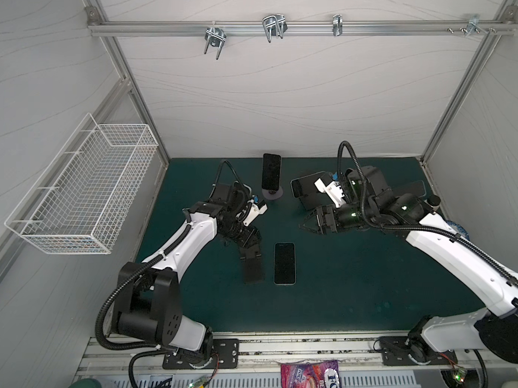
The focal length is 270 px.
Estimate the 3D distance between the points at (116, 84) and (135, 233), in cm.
54.2
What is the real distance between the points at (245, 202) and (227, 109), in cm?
47.0
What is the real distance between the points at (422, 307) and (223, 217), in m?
0.664
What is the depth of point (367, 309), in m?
0.832
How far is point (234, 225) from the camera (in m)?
0.742
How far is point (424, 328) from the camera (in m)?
0.653
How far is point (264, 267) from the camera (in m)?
0.923
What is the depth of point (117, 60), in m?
0.888
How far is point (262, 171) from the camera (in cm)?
104.6
